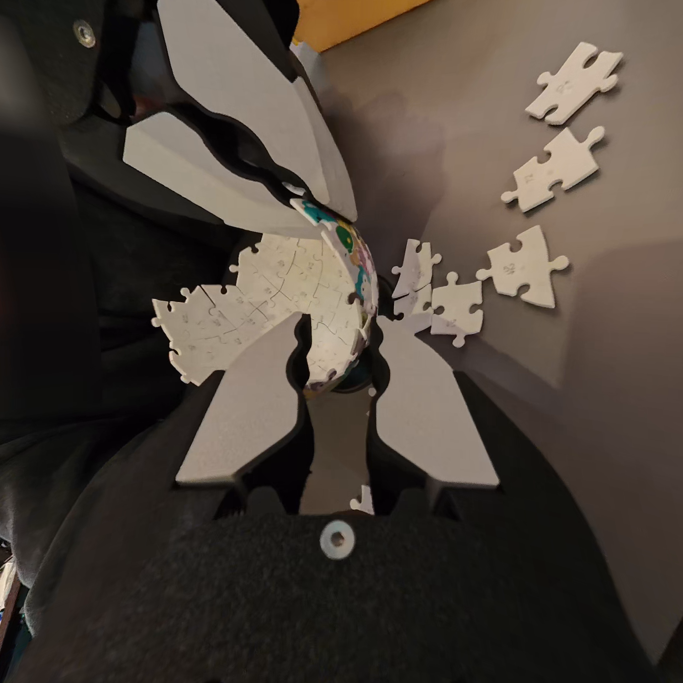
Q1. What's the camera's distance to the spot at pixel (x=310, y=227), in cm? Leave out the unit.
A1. 13.0

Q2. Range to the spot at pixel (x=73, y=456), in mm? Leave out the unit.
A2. 333

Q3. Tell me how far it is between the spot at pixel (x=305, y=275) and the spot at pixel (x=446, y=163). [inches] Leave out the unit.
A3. 4.8

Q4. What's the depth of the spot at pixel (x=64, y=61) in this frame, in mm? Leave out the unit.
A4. 91

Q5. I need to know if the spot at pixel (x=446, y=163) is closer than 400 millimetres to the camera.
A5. yes

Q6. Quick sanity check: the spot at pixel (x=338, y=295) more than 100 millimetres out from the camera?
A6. yes

